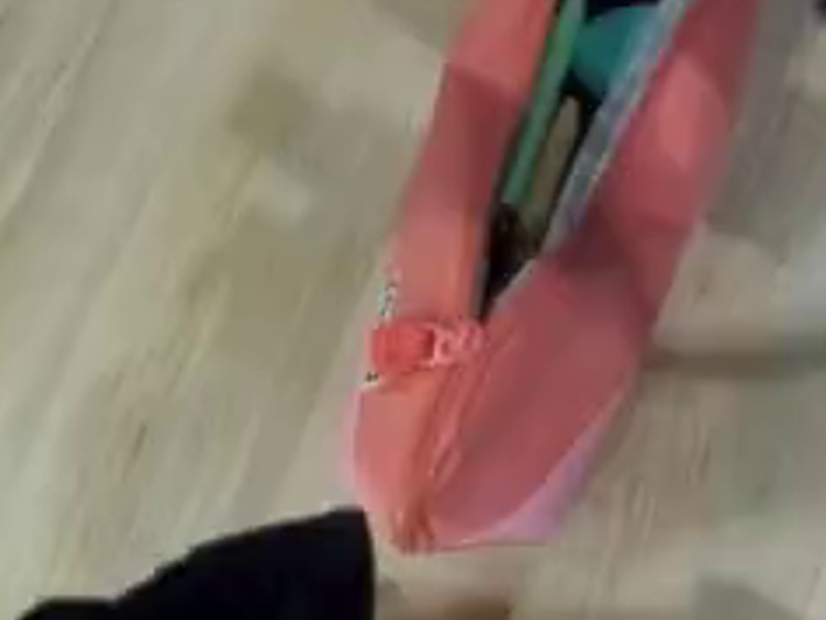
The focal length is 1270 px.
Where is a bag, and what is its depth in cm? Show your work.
Position in the image: (505, 355)
Endpoints: (417, 167), (679, 254)
Size in the image = sqrt((679 - 417)**2 + (254 - 167)**2) = 276 px
Physical size ~ 8.5 cm
Distance from the camera = focal length * physical size / size in the image = 1270 * 8.5 / 276 = 39.1 cm
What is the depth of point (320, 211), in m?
0.472
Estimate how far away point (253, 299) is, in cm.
46.7
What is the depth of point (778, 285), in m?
0.450
